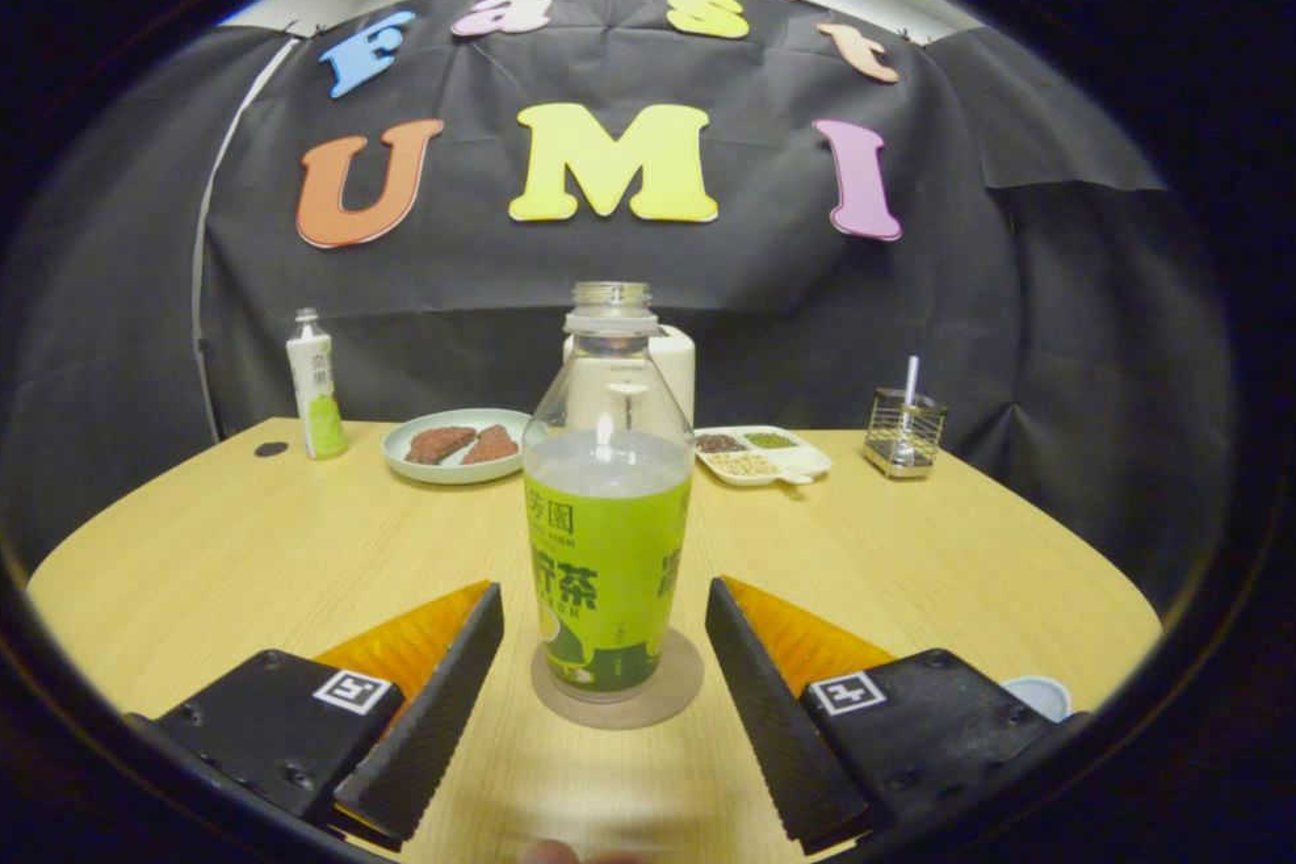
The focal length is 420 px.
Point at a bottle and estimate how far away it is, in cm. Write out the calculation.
Position in the image: (608, 436)
Edge pixels: (525, 491), (690, 491)
Apparent span = 690 − 525 = 165 px
Real span ≈ 5.5 cm
Distance from the camera = focal length × real span / apparent span = 420 × 5.5 / 165 = 14.0 cm
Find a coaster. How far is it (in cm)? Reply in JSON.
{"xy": [672, 686], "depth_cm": 18.2}
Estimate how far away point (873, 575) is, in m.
0.261
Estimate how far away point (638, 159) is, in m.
0.577
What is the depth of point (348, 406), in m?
0.654
